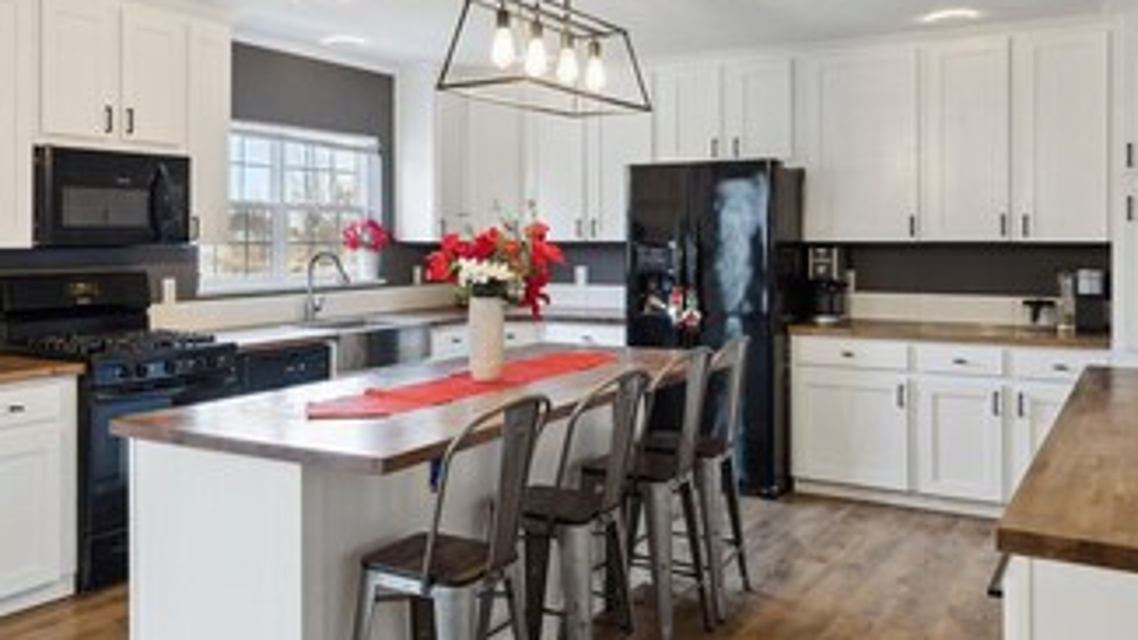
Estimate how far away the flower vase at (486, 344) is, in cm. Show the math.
Endpoints: (486, 296), (486, 382)
True span: about 29.5 cm
Span in the image = 382 - 296 = 86 px
Focal length: about 1110 px
Depth = focal length * true span / span in the image = 1110 * 29.5 / 86 = 380.8 cm
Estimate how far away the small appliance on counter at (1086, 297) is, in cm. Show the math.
Endpoints: (1083, 267), (1083, 336)
True span: about 33.1 cm
Span in the image = 336 - 267 = 69 px
Depth = focal length * true span / span in the image = 1110 * 33.1 / 69 = 532.5 cm
